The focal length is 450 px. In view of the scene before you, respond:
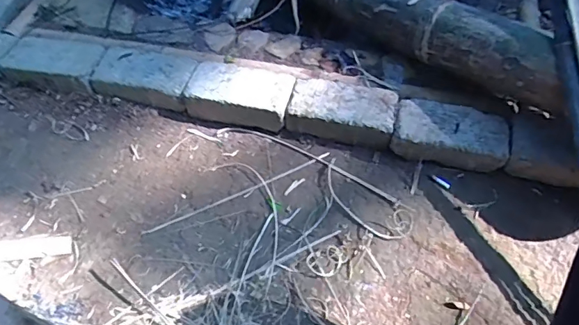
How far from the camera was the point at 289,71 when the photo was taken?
946mm

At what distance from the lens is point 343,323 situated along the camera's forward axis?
0.694m

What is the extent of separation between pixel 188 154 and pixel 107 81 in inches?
9.05

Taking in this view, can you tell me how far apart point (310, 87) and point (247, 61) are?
161mm

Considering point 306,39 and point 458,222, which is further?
point 306,39

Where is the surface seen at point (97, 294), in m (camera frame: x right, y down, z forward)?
(-0.313, 0.215, 0.735)

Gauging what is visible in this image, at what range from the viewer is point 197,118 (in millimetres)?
943

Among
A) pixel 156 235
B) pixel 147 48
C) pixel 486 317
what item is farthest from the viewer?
pixel 147 48

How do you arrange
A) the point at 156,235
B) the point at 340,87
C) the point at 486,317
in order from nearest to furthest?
the point at 486,317
the point at 156,235
the point at 340,87

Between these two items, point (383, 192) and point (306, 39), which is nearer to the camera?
point (383, 192)

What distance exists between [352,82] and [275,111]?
0.175m

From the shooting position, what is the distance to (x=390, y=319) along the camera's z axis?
704 millimetres

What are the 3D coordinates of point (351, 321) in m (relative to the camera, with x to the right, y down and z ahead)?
(0.096, 0.248, 0.698)

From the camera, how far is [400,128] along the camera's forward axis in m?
0.836

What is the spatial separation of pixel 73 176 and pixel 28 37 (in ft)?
1.295

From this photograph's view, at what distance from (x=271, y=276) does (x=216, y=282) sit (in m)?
0.090

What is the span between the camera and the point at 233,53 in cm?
99.8

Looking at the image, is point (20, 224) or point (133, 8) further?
point (133, 8)

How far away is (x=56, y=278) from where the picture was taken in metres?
0.752

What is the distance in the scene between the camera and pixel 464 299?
71.7cm

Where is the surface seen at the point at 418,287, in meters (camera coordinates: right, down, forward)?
(0.210, 0.204, 0.732)

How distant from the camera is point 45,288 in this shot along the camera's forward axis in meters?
0.742

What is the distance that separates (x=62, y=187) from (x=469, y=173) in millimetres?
775
